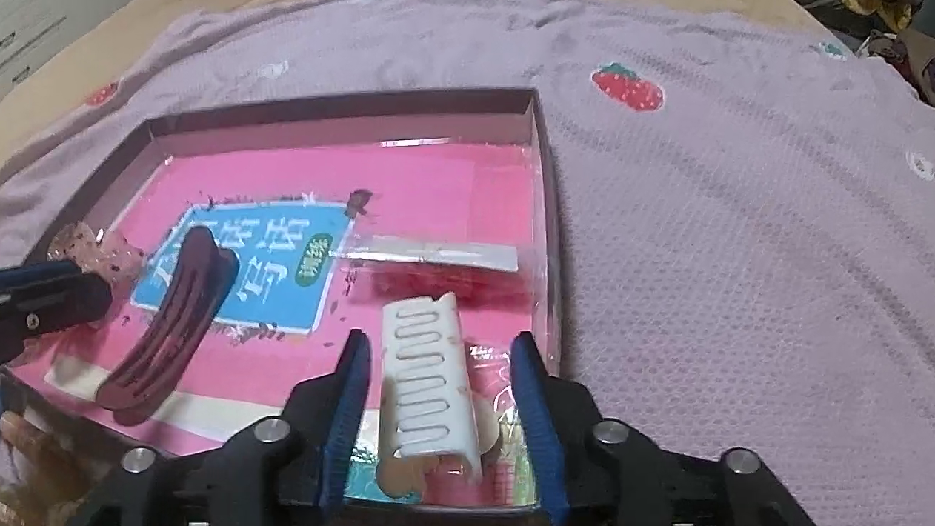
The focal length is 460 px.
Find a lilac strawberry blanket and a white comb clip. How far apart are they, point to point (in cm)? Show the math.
Lilac strawberry blanket: at (796, 251), depth ~ 18.1 cm
White comb clip: at (425, 422), depth ~ 11.6 cm
Offset across the image ~ 19.1 cm
Depth offset = 18.1 - 11.6 = 6.5 cm
Distance = sqrt(offset across the image**2 + depth offset**2) = sqrt(19.1**2 + 6.5**2) = 20.2 cm
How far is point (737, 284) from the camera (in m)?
0.18
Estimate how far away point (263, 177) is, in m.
0.28
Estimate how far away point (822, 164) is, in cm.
22.3
